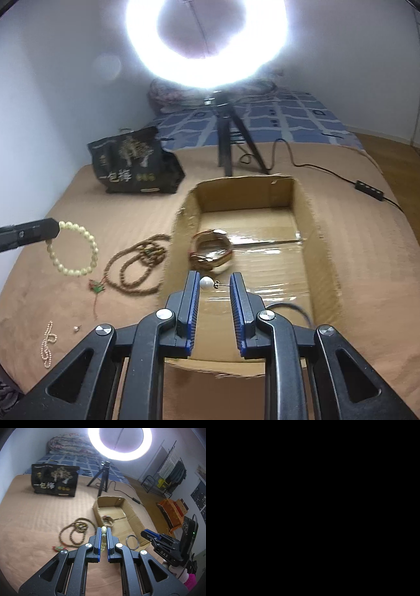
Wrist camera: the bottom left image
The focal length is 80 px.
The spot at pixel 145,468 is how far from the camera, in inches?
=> That's 67.6 in.
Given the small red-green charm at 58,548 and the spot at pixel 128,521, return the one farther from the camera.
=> That's the spot at pixel 128,521.
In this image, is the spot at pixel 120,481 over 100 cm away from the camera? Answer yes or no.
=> no
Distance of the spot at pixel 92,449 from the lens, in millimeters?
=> Roughly 816 mm from the viewpoint.
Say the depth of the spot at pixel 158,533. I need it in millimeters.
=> It's roughly 187 mm from the lens.
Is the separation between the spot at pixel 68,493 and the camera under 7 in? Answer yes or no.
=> no
